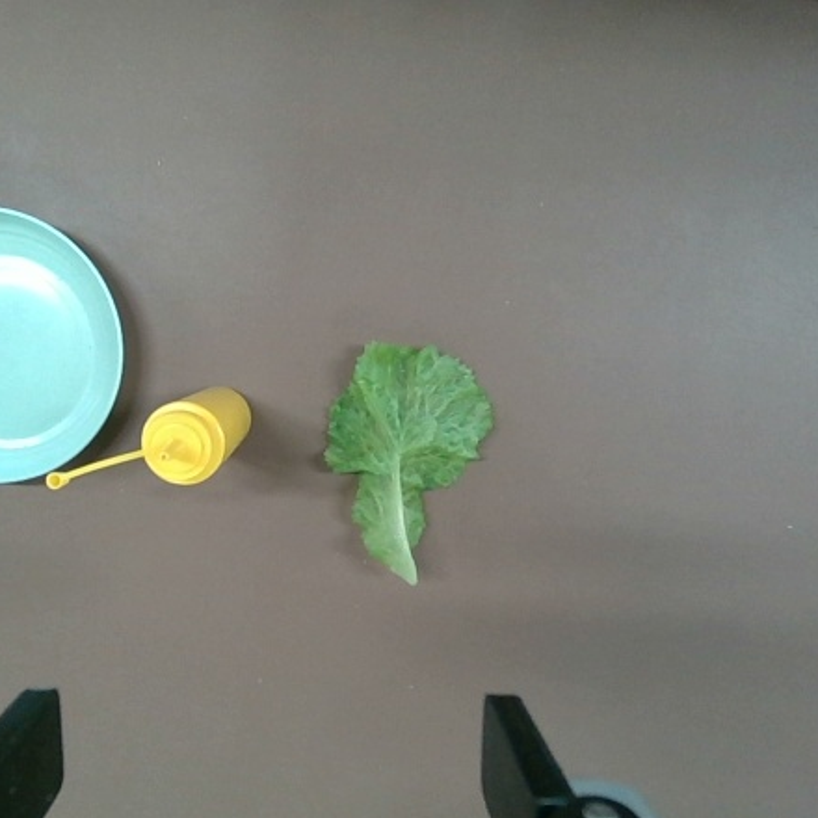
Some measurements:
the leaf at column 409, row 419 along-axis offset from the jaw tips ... 36.4 centimetres
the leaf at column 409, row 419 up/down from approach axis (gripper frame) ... up 4.0 centimetres
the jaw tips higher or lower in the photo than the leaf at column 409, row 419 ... lower
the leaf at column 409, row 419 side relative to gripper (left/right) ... right
